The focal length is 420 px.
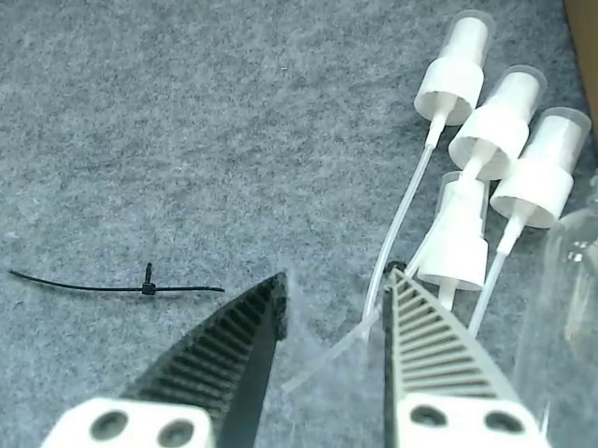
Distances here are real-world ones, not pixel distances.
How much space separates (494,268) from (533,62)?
88 millimetres

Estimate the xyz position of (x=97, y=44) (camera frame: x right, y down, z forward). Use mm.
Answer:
(-105, -94, 221)

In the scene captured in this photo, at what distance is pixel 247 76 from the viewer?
199 mm

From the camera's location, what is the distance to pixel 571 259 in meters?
0.155

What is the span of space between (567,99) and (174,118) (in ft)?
0.560

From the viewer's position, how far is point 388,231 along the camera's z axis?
0.172 m

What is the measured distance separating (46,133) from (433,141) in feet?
0.620

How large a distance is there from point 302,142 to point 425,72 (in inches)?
2.40

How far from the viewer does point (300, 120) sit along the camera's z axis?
0.190 meters

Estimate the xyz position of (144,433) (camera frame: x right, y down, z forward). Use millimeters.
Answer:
(-25, 34, 69)

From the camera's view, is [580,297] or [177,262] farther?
[177,262]

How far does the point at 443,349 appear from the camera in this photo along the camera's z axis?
93mm

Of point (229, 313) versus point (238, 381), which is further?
point (229, 313)

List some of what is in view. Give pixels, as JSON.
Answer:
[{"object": "black cable tie", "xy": [149, 289]}]

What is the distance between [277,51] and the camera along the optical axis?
0.652ft

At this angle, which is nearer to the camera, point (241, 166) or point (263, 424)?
point (263, 424)

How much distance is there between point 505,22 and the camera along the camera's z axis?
0.592ft

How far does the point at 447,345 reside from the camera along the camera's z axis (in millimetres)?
94
